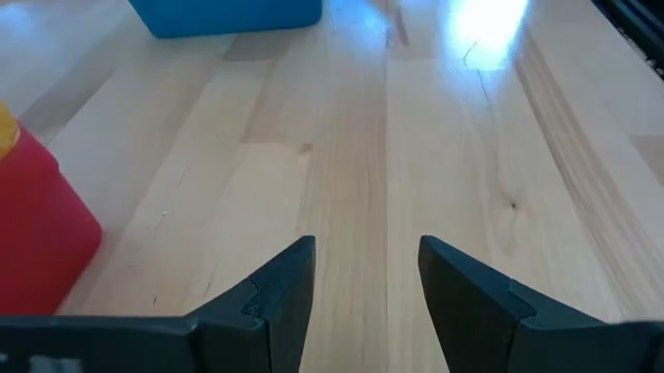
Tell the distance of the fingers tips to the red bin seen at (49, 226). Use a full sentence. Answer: Distance from the claw tips to the red bin seen at (49, 226) is estimated at 14.1cm.
